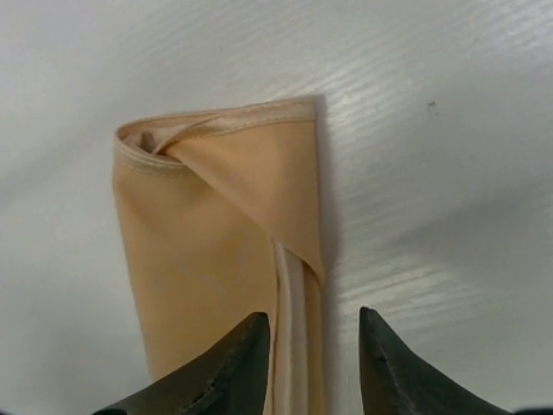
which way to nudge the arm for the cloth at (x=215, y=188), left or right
left

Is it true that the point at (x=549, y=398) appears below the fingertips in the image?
yes

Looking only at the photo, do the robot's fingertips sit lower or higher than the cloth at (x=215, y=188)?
lower

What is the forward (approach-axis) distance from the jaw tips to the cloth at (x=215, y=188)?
5.3 cm

